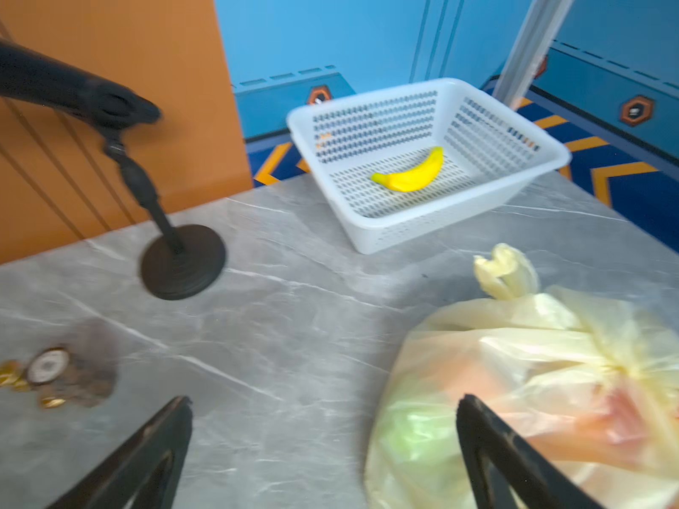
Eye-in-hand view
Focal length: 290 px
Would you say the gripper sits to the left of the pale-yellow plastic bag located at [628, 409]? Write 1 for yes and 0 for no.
1
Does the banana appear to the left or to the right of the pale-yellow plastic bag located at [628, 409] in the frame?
left
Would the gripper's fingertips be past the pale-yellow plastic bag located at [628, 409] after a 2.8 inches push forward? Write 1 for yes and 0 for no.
1
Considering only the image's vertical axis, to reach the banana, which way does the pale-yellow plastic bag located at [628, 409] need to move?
up
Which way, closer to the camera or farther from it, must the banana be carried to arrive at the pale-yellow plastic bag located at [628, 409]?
closer
